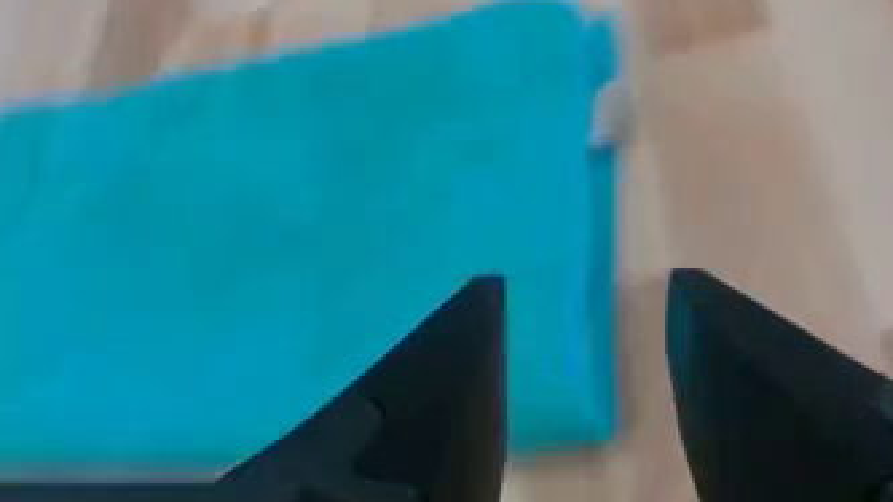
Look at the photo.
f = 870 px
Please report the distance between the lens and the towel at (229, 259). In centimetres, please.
about 27.0 cm
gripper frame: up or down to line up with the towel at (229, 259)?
down
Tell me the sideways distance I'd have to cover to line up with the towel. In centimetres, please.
left: 9.5 cm
